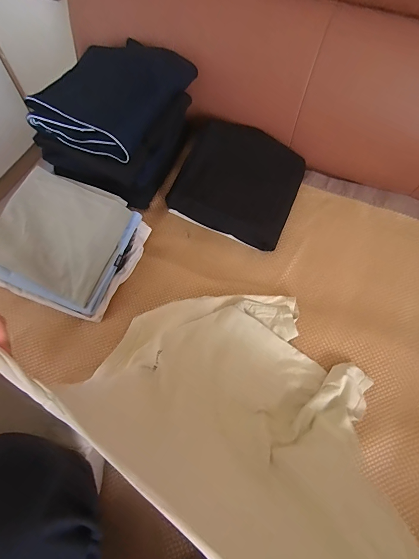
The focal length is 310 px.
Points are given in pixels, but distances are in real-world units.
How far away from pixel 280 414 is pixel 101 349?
33.5 centimetres

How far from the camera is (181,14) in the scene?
2.697 feet

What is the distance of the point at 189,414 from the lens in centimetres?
47.7

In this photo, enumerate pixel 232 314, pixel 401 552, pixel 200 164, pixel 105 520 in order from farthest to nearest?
pixel 200 164, pixel 232 314, pixel 105 520, pixel 401 552

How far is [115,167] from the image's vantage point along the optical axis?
64.0 centimetres

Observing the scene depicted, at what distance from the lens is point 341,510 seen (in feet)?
1.201

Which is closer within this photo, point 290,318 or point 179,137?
point 290,318

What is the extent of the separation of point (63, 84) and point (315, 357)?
75.8 centimetres

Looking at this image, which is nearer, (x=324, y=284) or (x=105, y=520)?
(x=105, y=520)

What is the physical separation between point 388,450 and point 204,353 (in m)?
0.336

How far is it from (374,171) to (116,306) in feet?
2.133

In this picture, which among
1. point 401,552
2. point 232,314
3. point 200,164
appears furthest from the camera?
point 200,164

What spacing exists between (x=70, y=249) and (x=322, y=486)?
0.547 metres

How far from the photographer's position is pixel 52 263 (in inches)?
23.10

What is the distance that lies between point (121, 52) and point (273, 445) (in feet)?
2.698

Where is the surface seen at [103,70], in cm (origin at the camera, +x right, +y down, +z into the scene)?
(-23.1, -45.5, 68.1)

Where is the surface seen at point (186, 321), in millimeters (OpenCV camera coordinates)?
(-42, 78, 578)

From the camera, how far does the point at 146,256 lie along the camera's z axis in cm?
66.1

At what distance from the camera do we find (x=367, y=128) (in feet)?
2.267

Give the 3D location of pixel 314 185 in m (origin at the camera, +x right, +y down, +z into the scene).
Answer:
(0.252, -0.224, 0.749)

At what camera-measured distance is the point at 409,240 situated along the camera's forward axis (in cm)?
67.3

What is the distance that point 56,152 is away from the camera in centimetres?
66.0

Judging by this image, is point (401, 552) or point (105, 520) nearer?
point (401, 552)
